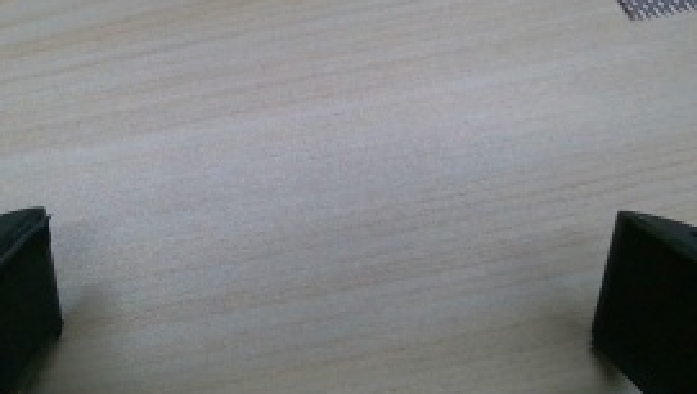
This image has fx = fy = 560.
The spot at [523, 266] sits 0.107 m from the camera.
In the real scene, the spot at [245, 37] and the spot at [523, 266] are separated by 0.075 m, point to point.
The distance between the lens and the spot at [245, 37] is 0.124 m.
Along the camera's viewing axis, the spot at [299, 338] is 0.096 m out.
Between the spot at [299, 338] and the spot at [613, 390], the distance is 0.053 m.
